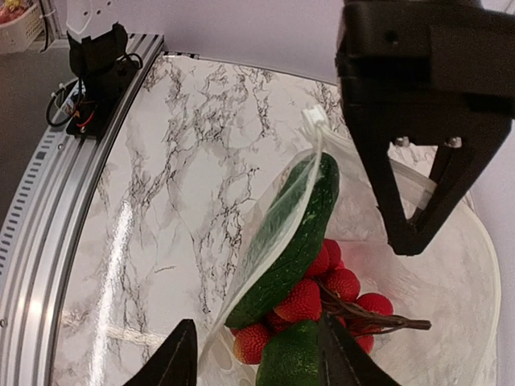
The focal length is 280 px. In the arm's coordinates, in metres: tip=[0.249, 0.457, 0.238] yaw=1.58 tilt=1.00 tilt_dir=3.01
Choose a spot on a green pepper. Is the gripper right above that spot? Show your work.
Green pepper: at (294, 363)
Where the gripper would land: (213, 335)
Error right in the image ~ 0.043 m
Error up in the image ~ -0.020 m
Image right, in the arm's axes = (cos(yaw), sin(yaw)) = (cos(1.58), sin(1.58)) = (-0.009, 1.000)
Image up, in the arm's axes = (-sin(yaw), cos(yaw)) = (-1.000, -0.009)
Move = error right * image right + error up * image up = 0.043 * (-0.009, 1.000) + (-0.020) * (-1.000, -0.009) = (0.020, 0.043) m
Goal = tip + move = (0.249, 0.457) + (0.020, 0.043) = (0.269, 0.500) m
Length of the move = sqrt(0.020**2 + 0.043**2) = 0.047 m
Lined up (within 0.02 m)? 0.047 >= 0.02, so no
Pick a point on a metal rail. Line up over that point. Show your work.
Metal rail: at (48, 233)
Where the gripper would land: (213, 335)
Error right in the image ~ -0.230 m
Error up in the image ~ 0.104 m
Image right, in the arm's axes = (cos(yaw), sin(yaw)) = (cos(1.58), sin(1.58)) = (-0.009, 1.000)
Image up, in the arm's axes = (-sin(yaw), cos(yaw)) = (-1.000, -0.009)
Move = error right * image right + error up * image up = -0.230 * (-0.009, 1.000) + 0.104 * (-1.000, -0.009) = (-0.102, -0.231) m
Goal = tip + move = (0.249, 0.457) + (-0.102, -0.231) = (0.147, 0.226) m
Length of the move = sqrt((-0.102)**2 + (-0.231)**2) = 0.253 m
Already lined up (within 0.02 m)? 0.253 >= 0.02, so no
